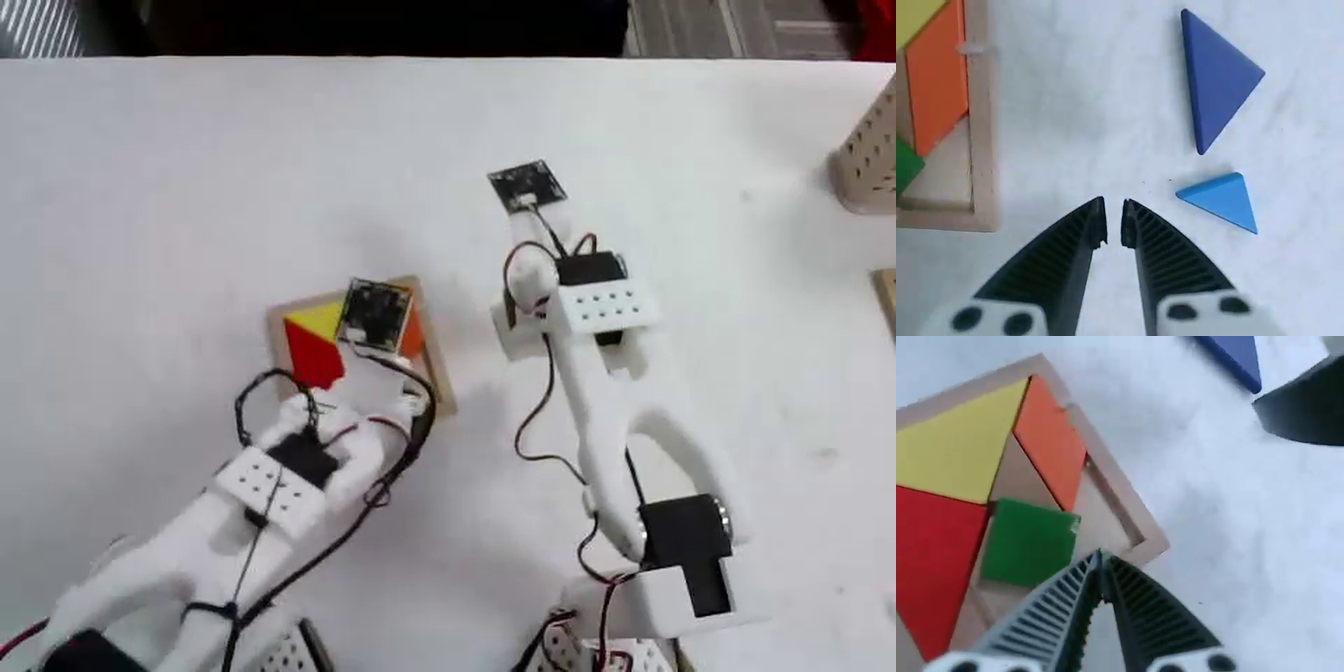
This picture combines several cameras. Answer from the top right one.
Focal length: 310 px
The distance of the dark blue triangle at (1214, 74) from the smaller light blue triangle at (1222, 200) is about 0.061 m.
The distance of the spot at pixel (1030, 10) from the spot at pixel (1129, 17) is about 0.046 m.
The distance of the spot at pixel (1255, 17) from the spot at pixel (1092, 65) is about 0.079 m.
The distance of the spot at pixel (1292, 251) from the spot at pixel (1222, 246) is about 0.038 m.
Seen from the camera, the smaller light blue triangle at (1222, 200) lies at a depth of 0.160 m.
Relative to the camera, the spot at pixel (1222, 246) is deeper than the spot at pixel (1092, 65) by 0.023 m.
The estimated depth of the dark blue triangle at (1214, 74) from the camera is 0.147 m.
